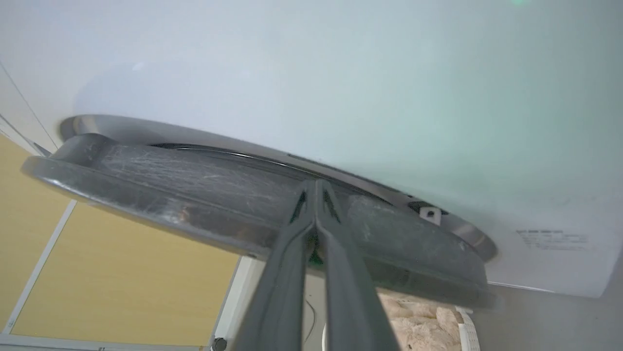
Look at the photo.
1. Compute the depth of the point at (442, 325) in camera coordinates. Measure in cm. Round it. Reply in plain English.
Close to 42 centimeters.
2. What is the true 3D distance from the point at (445, 316) to the point at (569, 310)? Measure in cm. Round it. Reply in plain English.
That's roughly 22 centimeters.
3. Is distance camera to the point at (566, 315) smaller than 20 centimeters?
No.
4. What depth would a depth sensor at the camera report for the point at (525, 298)? Measure in cm. Round it. Reply in plain English.
Close to 45 centimeters.
5. Q: distance between the point at (566, 315) and the point at (511, 318)? Measure in cm. Round it. Reply in plain English.
roughly 9 centimeters
6. How far back from the lens is the point at (569, 310)? Measure in cm. Round it. Reply in plain English.
Around 40 centimeters.
7. Calculate the distance from the point at (525, 298) to the point at (442, 325). Measure in cm. Round it. Reply in plain English.
Just about 19 centimeters.
8. Are the camera and the point at (511, 318) separated by more than 20 centimeters?
Yes.
